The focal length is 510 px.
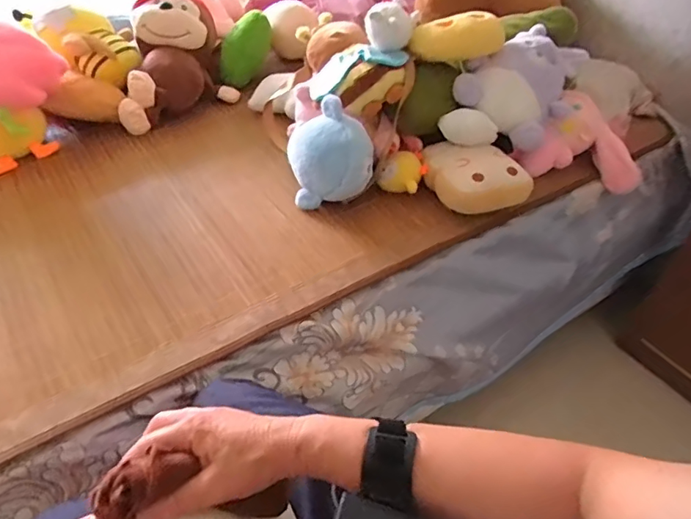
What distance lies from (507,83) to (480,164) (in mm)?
156

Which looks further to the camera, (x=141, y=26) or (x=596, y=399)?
(x=596, y=399)

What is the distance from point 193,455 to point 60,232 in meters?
0.562

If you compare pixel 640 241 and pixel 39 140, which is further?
pixel 640 241

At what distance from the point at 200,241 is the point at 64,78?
432 mm

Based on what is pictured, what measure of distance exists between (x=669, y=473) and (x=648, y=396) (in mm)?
1265

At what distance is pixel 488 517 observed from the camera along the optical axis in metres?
0.350

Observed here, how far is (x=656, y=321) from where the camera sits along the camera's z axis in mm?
1234

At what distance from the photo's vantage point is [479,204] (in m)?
0.841

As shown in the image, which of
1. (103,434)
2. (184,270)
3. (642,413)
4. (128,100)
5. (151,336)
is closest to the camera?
(103,434)

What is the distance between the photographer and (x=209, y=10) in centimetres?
120.8

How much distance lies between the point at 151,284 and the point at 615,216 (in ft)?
2.874

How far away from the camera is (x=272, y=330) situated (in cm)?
68.1

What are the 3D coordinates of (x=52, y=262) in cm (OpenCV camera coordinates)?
(-42.5, 0.5, 74.8)

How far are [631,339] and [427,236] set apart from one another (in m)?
0.781

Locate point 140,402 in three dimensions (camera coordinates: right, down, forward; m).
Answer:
(-0.246, 0.172, 0.613)

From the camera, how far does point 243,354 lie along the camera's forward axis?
0.680m

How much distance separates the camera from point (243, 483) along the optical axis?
36.1 centimetres

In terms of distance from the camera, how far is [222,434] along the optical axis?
37.4 centimetres

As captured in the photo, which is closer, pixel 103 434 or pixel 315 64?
pixel 103 434

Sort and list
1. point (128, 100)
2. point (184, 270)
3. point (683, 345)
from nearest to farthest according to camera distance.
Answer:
point (184, 270), point (128, 100), point (683, 345)

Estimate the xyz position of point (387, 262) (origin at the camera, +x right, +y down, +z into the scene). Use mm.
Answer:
(65, 5, 772)

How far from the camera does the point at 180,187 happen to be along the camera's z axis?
89.1 cm
